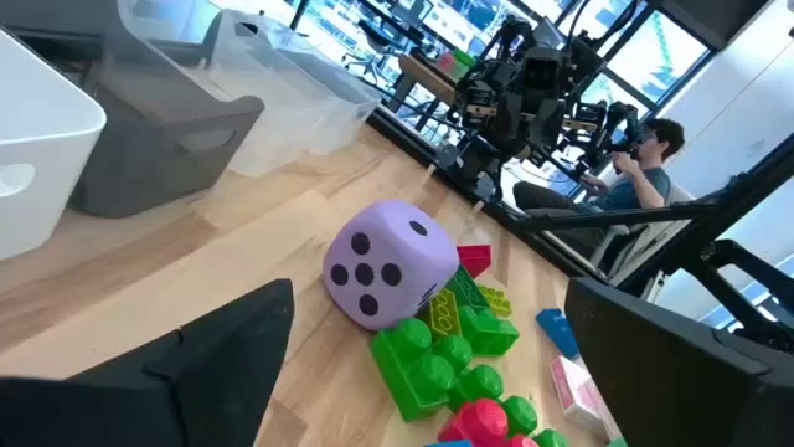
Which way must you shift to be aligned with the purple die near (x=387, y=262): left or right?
left

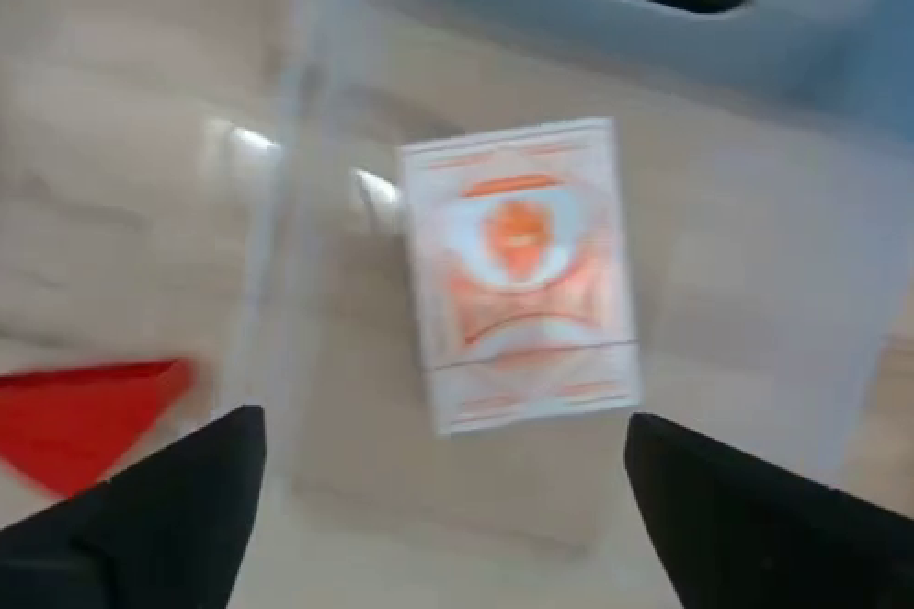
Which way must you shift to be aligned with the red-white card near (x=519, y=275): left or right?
right

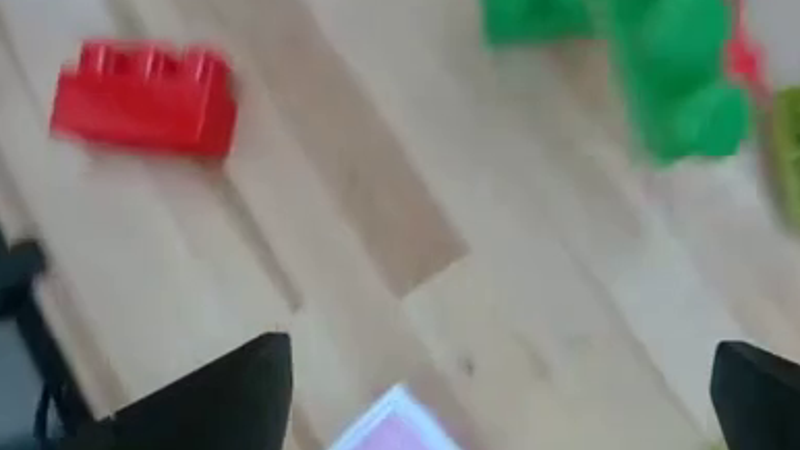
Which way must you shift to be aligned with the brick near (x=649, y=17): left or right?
right

